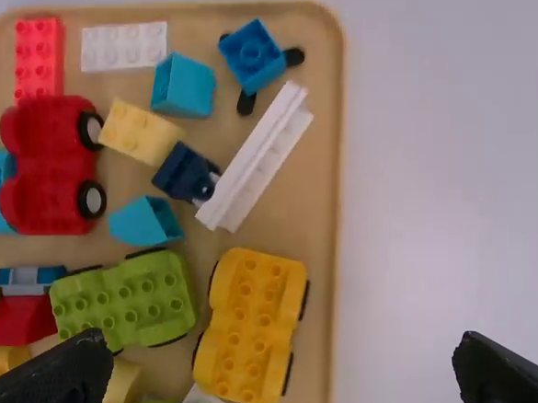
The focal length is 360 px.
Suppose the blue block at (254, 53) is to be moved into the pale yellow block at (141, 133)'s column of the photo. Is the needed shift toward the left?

yes

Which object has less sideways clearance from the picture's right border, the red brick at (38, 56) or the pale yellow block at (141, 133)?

the pale yellow block

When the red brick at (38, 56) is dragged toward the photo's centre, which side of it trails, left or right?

left

